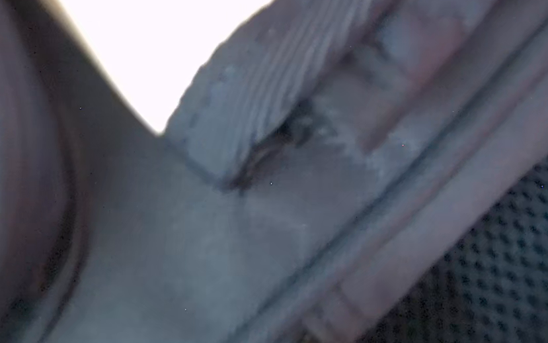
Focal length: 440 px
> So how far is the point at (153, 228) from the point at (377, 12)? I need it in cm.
roughly 4.1 centimetres
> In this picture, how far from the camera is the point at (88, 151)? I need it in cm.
roughly 6.5 centimetres
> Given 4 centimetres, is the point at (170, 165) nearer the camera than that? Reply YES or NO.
NO
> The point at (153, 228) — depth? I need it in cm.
roughly 6.5 centimetres
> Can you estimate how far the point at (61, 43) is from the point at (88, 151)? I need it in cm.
roughly 1.4 centimetres
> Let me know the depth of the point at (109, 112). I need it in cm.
roughly 6.4 centimetres
